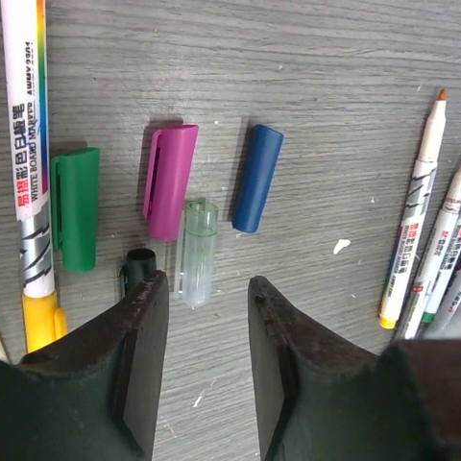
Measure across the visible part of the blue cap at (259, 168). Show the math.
Physical span ≈ 4.0 cm
Edge pixels: (245, 232), (269, 128)
Span in pixels = √((269 − 245)² + (232 − 128)²) = 107 px
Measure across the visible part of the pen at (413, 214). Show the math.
Physical span ≈ 13.2 cm
Edge pixels: (386, 327), (444, 90)
Span in pixels = √((444 − 386)² + (327 − 90)²) = 244 px
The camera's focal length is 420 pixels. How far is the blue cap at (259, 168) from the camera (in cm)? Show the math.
Distance from the camera = focal length × physical span / span in pixels = 420 × 4.0 / 107 = 15.7 cm
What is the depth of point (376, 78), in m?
0.178
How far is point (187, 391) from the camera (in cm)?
19.9
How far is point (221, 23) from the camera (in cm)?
13.9
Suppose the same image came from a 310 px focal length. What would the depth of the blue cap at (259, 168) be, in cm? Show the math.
Distance from the camera = focal length × physical span / span in pixels = 310 × 4.0 / 107 = 11.6 cm
